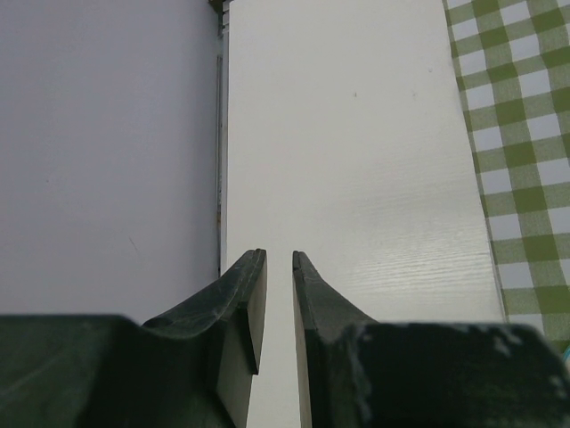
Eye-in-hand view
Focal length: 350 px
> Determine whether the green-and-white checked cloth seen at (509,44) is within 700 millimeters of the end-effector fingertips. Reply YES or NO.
YES.
